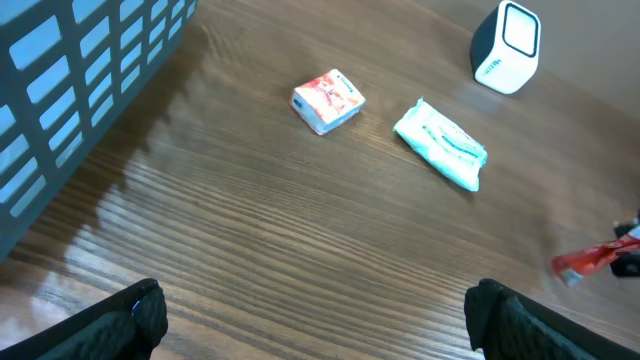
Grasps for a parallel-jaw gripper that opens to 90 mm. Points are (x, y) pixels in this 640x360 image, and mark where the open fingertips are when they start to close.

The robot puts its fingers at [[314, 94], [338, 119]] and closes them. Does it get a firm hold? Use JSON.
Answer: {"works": false, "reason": "too_narrow"}

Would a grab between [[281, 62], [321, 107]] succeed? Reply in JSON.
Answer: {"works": false, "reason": "finger_hits_object"}

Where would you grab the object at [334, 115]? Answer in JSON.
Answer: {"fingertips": [[304, 80], [346, 136]]}

